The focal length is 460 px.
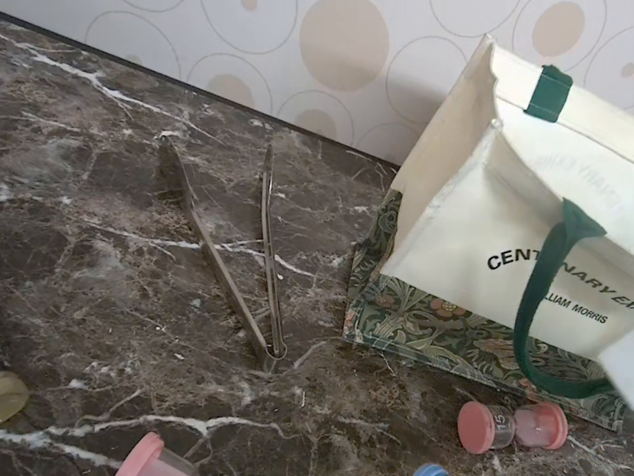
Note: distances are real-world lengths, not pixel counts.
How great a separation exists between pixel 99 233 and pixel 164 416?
16.4 cm

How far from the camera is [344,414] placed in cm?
38.3

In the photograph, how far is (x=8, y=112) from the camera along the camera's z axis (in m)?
0.47

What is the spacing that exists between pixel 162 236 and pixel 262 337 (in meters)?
0.13

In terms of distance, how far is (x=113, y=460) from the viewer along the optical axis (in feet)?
1.03

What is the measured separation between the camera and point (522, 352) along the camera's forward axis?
34.2 centimetres

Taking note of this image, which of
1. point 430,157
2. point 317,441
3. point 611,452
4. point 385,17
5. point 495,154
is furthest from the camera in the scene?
point 385,17

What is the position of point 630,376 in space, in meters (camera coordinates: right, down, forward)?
(0.119, 0.049, 0.158)

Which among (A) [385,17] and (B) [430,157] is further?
(A) [385,17]

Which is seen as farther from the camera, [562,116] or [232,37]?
[232,37]

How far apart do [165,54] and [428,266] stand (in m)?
0.41

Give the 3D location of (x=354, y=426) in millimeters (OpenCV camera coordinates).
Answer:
(33, 150, 379)

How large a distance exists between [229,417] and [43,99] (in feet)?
1.13

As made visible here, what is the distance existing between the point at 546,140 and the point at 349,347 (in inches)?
10.06

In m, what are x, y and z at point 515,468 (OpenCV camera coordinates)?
(0.188, 0.204, 0.398)

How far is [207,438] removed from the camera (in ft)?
1.11

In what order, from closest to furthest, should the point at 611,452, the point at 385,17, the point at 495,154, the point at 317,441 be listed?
the point at 495,154
the point at 317,441
the point at 611,452
the point at 385,17

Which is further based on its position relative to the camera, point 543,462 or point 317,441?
point 543,462

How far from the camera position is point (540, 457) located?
414 millimetres

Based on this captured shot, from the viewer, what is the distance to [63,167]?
456 mm

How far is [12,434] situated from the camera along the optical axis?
12.12 inches

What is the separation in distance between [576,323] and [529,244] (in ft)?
0.35

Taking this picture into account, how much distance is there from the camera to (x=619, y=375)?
0.529 feet
